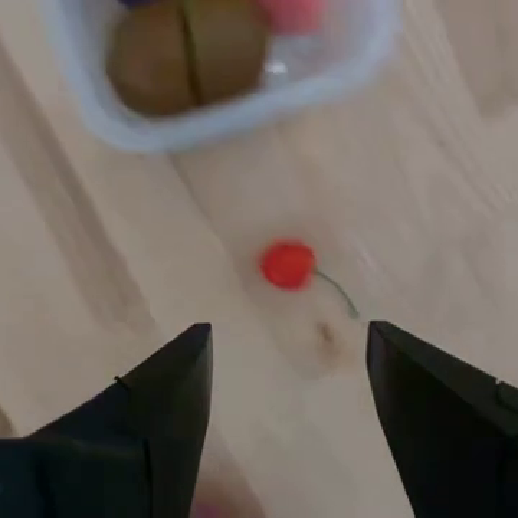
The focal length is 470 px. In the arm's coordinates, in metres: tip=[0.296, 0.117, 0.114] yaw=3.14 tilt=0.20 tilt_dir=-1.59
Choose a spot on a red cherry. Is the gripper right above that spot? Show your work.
Red cherry: at (287, 265)
Spot straight below the gripper: (265, 261)
Offset right in the picture: about 0.010 m
Offset up in the picture: about -0.002 m
Picture right, in the arm's axes = (cos(yaw), sin(yaw)) = (cos(3.14), sin(3.14)) = (-1.000, 0.002)
Picture up, in the arm's axes = (-sin(yaw), cos(yaw)) = (-0.002, -1.000)
Move = offset right * picture right + offset up * picture up = 0.010 * (-1.000, 0.002) + (-0.002) * (-0.002, -1.000) = (-0.010, 0.002) m
New position = tip + move = (0.296, 0.117) + (-0.010, 0.002) = (0.286, 0.119) m
Distance to move = sqrt((-0.010)^2 + 0.002^2) = 0.010 m
Lined up (within 0.02 m)? 0.010 < 0.02, so yes
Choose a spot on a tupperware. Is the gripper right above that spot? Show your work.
Tupperware: at (213, 112)
Spot straight below the gripper: (265, 261)
Offset right in the picture: about -0.021 m
Offset up in the picture: about 0.062 m
Picture right, in the arm's axes = (cos(yaw), sin(yaw)) = (cos(3.14), sin(3.14)) = (-1.000, 0.002)
Picture up, in the arm's axes = (-sin(yaw), cos(yaw)) = (-0.002, -1.000)
Move = offset right * picture right + offset up * picture up = -0.021 * (-1.000, 0.002) + 0.062 * (-0.002, -1.000) = (0.021, -0.062) m
New position = tip + move = (0.296, 0.117) + (0.021, -0.062) = (0.317, 0.055) m
Distance to move = sqrt(0.021^2 + (-0.062)^2) = 0.065 m
Lined up (within 0.02 m)? 0.065 >= 0.02, so no
